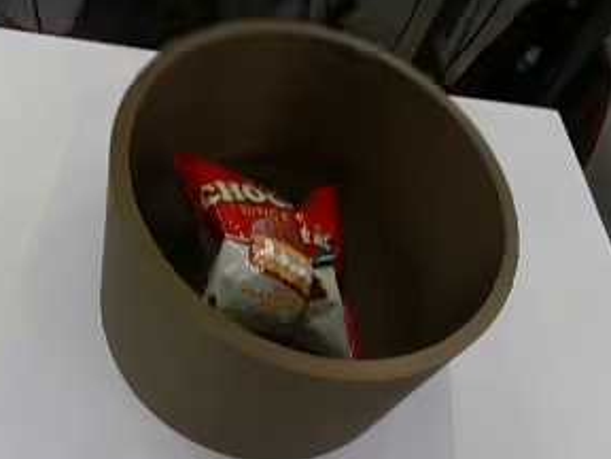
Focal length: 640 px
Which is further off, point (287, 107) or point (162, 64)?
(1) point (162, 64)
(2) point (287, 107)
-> (2) point (287, 107)
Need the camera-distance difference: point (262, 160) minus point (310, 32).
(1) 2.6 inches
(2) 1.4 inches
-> (1) 2.6 inches
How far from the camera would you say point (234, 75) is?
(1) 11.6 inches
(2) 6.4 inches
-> (1) 11.6 inches
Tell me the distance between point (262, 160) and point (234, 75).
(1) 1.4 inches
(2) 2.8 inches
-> (2) 2.8 inches
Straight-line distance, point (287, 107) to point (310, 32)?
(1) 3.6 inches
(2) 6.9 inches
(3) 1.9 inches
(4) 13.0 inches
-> (3) 1.9 inches
